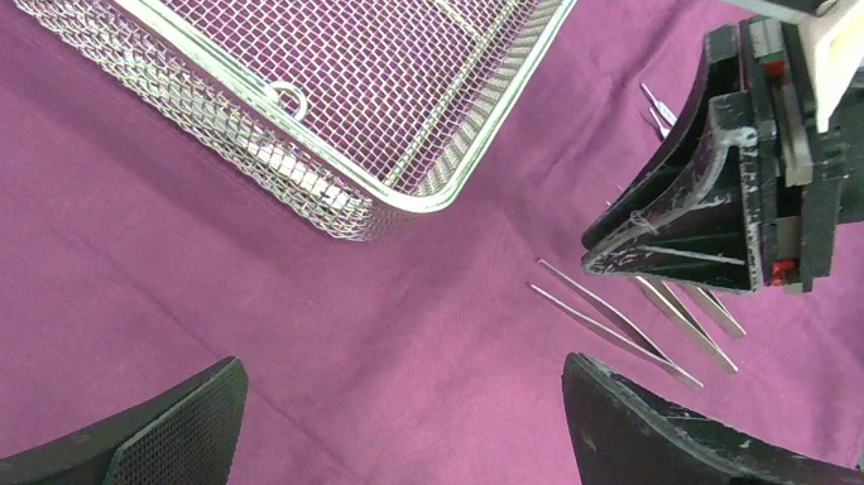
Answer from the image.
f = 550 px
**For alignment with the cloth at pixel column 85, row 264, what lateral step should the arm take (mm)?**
128mm to the left

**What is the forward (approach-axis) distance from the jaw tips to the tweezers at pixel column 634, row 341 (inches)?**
4.3in

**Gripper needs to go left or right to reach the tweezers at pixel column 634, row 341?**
right

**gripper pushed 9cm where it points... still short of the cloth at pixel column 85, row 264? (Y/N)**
N

